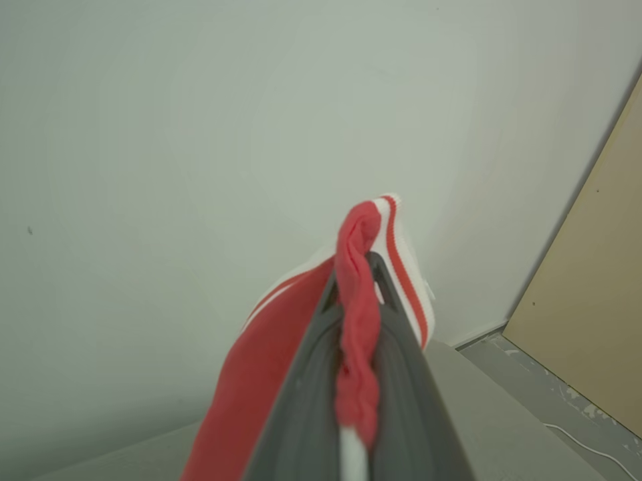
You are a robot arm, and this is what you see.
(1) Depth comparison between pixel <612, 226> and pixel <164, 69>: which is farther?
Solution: pixel <612, 226>
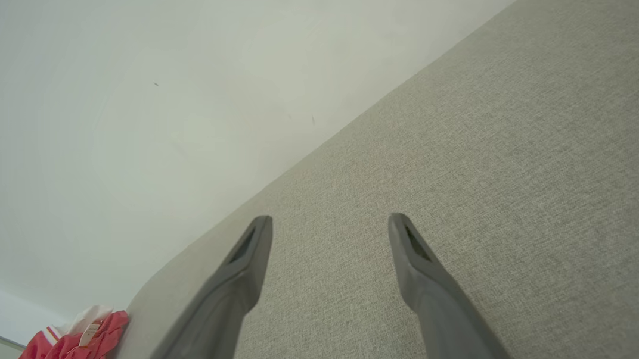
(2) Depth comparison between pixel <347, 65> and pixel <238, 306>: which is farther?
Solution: pixel <347, 65>
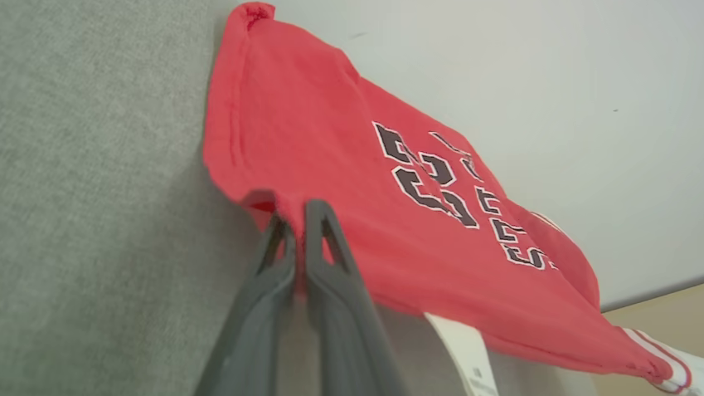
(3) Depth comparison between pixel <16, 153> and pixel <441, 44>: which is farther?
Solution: pixel <441, 44>
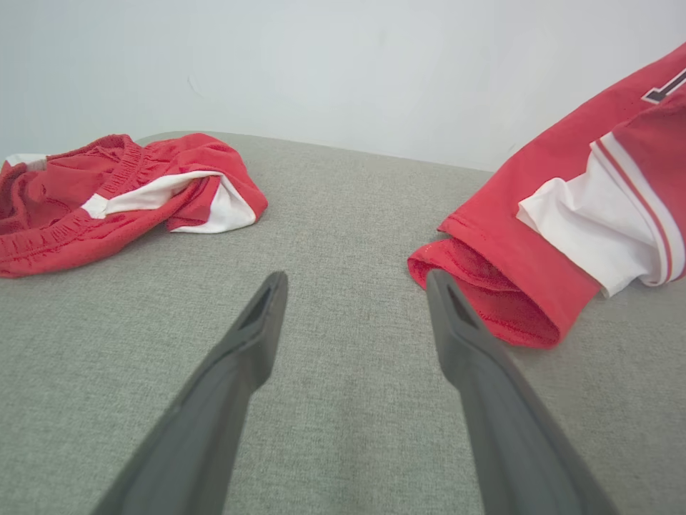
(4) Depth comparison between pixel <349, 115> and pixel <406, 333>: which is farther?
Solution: pixel <349, 115>
